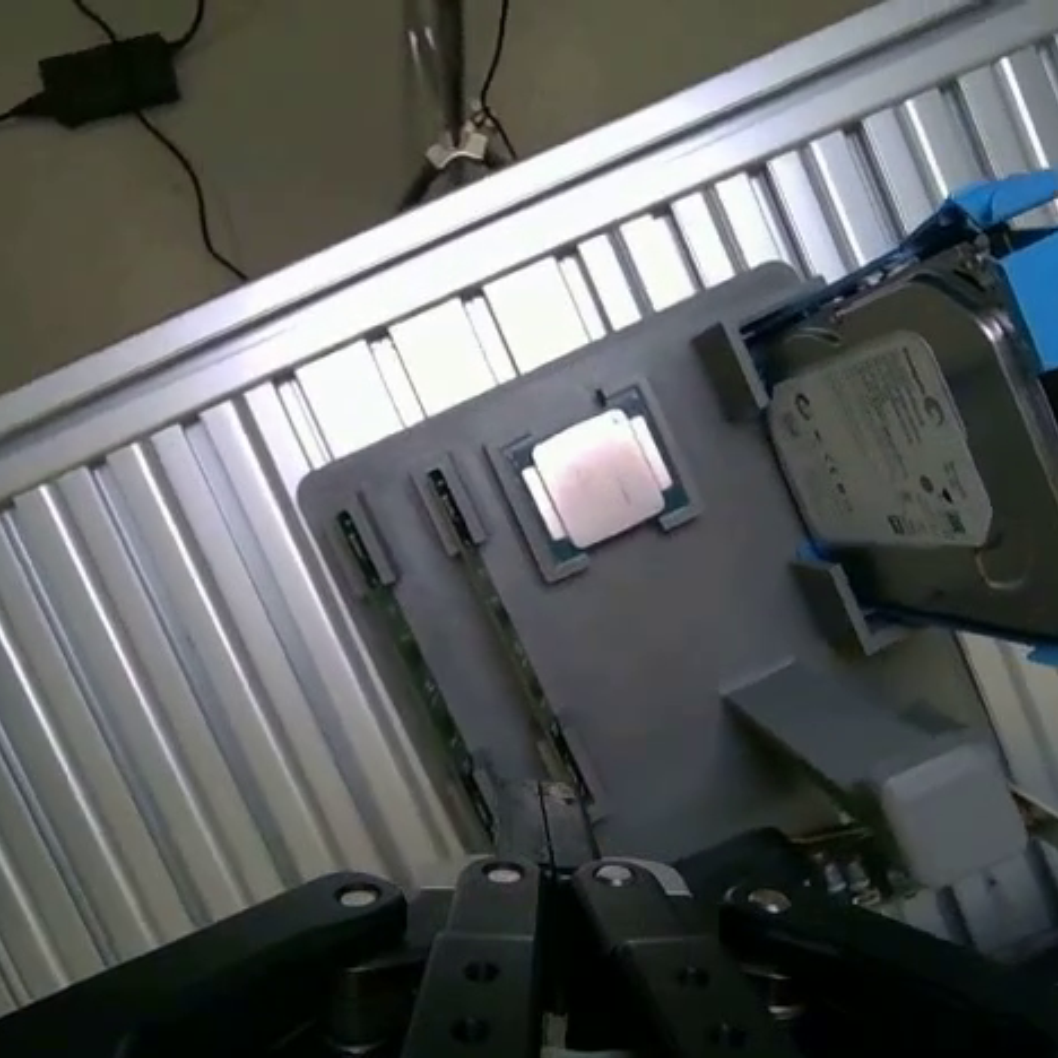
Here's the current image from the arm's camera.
the square silver processor located at (597, 480) real width: 2 inches
the square silver processor located at (597, 480) distance to camera: 13 inches
